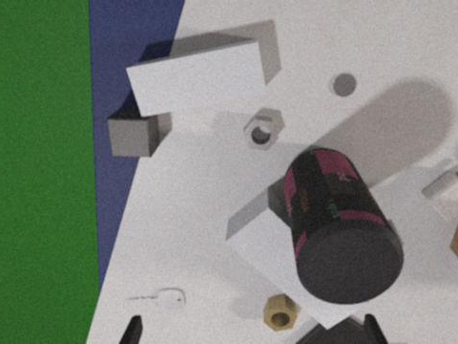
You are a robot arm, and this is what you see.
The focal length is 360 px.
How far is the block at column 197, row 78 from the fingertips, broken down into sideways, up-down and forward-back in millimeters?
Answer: 40 millimeters to the left / 59 millimeters up / 174 millimeters forward
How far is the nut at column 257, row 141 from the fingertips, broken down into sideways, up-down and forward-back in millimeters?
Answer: 4 millimeters to the right / 3 millimeters up / 193 millimeters forward
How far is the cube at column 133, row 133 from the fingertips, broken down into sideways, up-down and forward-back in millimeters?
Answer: 92 millimeters to the left / 18 millimeters up / 171 millimeters forward
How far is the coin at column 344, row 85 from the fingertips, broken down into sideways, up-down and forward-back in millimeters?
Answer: 75 millimeters to the right / 50 millimeters up / 197 millimeters forward
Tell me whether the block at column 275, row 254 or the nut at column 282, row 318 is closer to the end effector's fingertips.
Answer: The block
